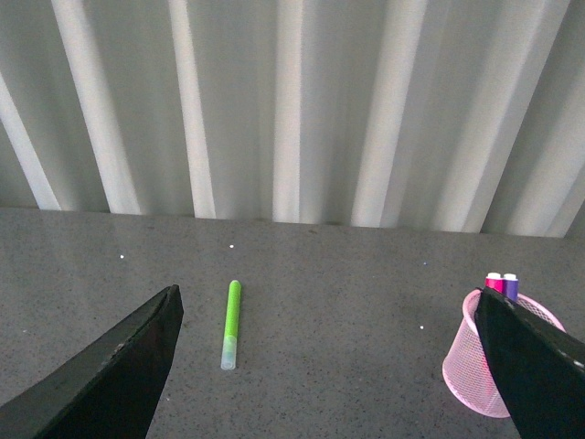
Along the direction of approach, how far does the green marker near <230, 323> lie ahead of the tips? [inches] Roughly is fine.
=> 10 inches
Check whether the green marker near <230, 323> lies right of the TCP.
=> no
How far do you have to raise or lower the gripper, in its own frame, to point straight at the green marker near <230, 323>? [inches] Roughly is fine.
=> down by 10 inches
